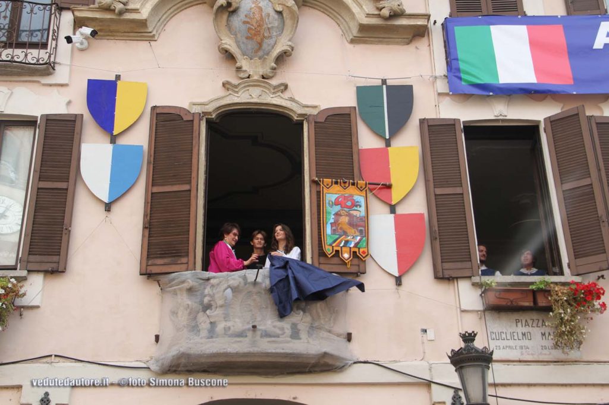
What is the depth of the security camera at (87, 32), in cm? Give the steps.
Endpoints: (77, 30), (97, 34)
Actual size ≈ 26.5 cm
Size in pixels = √((97 − 77)² + (34 − 30)²) = 20 px
Focal length ≈ 940 px
Depth = focal length × actual size ÷ size in pixels = 940 × 26.5 ÷ 20 = 1245.5 cm
